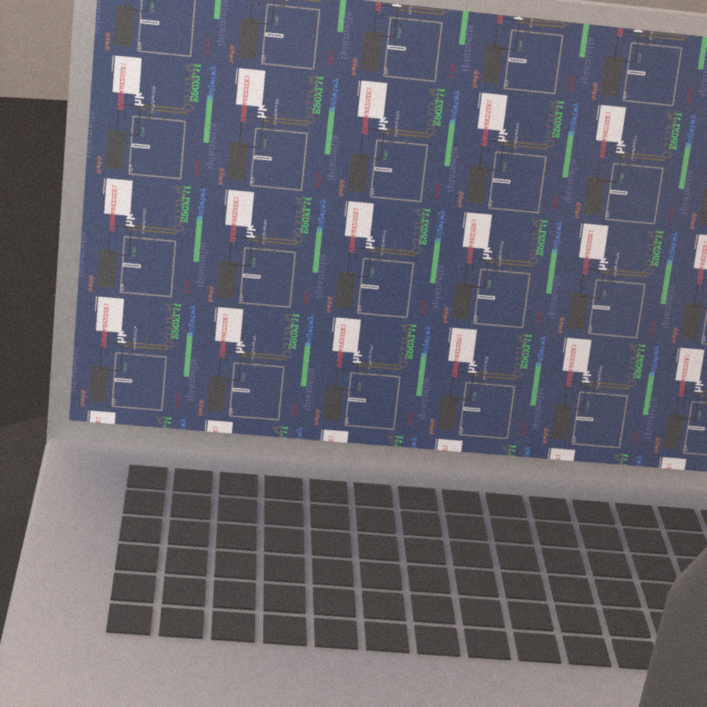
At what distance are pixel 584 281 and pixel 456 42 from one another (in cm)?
11.5

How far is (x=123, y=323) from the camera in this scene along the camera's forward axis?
0.69 m

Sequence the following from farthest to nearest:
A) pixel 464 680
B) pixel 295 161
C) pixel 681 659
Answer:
pixel 295 161
pixel 464 680
pixel 681 659

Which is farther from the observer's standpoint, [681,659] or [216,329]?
[216,329]

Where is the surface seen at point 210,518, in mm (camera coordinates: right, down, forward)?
(-58, 67, 667)

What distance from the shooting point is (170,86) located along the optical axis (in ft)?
2.20

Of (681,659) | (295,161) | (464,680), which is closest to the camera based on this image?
(681,659)

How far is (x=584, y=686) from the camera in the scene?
602 mm

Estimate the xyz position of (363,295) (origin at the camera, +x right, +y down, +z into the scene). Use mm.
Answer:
(4, -25, 698)

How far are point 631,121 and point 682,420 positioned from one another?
134 millimetres

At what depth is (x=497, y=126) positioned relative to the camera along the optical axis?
683mm

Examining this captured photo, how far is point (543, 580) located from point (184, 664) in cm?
15.4

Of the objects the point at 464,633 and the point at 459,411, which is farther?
the point at 459,411

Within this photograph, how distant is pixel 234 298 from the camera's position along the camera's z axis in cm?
69.4

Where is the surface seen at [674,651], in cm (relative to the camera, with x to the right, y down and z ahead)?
(6.7, 6.2, 34.2)

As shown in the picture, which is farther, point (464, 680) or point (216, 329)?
point (216, 329)

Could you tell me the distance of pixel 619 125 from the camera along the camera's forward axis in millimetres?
686

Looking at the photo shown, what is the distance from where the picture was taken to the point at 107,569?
629 millimetres

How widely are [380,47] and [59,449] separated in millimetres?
216

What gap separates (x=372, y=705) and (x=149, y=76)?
0.877 ft

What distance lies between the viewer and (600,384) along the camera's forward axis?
716mm

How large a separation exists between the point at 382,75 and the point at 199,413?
163mm

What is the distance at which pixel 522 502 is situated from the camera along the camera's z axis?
2.309ft
